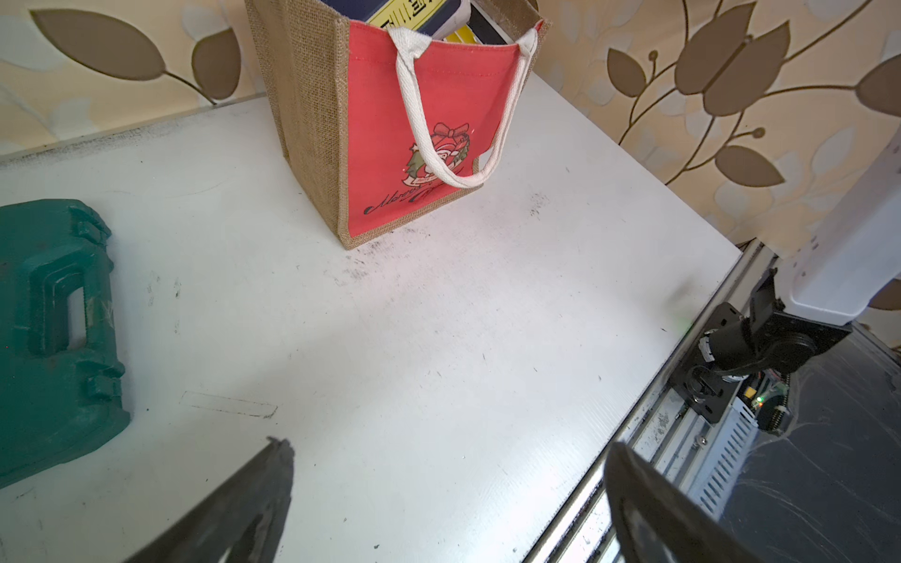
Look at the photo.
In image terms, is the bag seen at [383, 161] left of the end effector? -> Yep.
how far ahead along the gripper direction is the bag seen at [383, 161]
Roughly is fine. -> 0.30 m.
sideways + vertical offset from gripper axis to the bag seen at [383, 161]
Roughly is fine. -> Left by 0.07 m; up by 0.04 m.
